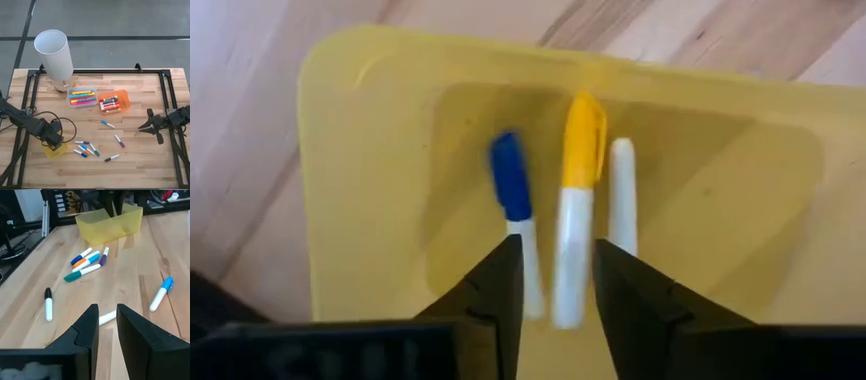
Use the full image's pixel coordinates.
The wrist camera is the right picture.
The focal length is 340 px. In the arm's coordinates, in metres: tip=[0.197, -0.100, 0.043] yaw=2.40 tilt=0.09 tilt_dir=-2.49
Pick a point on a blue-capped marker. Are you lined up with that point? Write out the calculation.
Blue-capped marker: pixel (508, 184)
Spot straight below the gripper: (561, 248)
Offset right in the image: about -0.018 m
Offset up in the image: about 0.014 m
Image right, in the arm's axes = (cos(yaw), sin(yaw)) = (cos(2.40), sin(2.40)) = (-0.737, 0.675)
Image up, in the arm's axes = (-sin(yaw), cos(yaw)) = (-0.675, -0.737)
Move = offset right * image right + offset up * image up = -0.018 * (-0.737, 0.675) + 0.014 * (-0.675, -0.737) = (0.004, -0.022) m
Goal = tip + move = (0.197, -0.100) + (0.004, -0.022) = (0.201, -0.122) m
Length of the move = sqrt(0.004^2 + (-0.022)^2) = 0.022 m
Lined up (within 0.02 m)? 0.022 >= 0.02, so no
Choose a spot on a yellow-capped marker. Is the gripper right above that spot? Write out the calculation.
Yellow-capped marker: pixel (580, 158)
Spot straight below the gripper: (561, 248)
Offset right in the image: about 0.008 m
Offset up in the image: about 0.027 m
Image right, in the arm's axes = (cos(yaw), sin(yaw)) = (cos(2.40), sin(2.40)) = (-0.737, 0.675)
Image up, in the arm's axes = (-sin(yaw), cos(yaw)) = (-0.675, -0.737)
Move = offset right * image right + offset up * image up = 0.008 * (-0.737, 0.675) + 0.027 * (-0.675, -0.737) = (-0.024, -0.014) m
Goal = tip + move = (0.197, -0.100) + (-0.024, -0.014) = (0.173, -0.114) m
Length of the move = sqrt((-0.024)^2 + (-0.014)^2) = 0.028 m
Lined up (within 0.02 m)? 0.028 >= 0.02, so no
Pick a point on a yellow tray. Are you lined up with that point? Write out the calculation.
Yellow tray: pixel (360, 158)
Spot straight below the gripper: (561, 248)
Offset right in the image: about -0.085 m
Offset up in the image: about 0.023 m
Image right, in the arm's axes = (cos(yaw), sin(yaw)) = (cos(2.40), sin(2.40)) = (-0.737, 0.675)
Image up, in the arm's axes = (-sin(yaw), cos(yaw)) = (-0.675, -0.737)
Move = offset right * image right + offset up * image up = -0.085 * (-0.737, 0.675) + 0.023 * (-0.675, -0.737) = (0.047, -0.074) m
Goal = tip + move = (0.197, -0.100) + (0.047, -0.074) = (0.244, -0.174) m
Length of the move = sqrt(0.047^2 + (-0.074)^2) = 0.088 m
Lined up (within 0.02 m)? 0.088 >= 0.02, so no
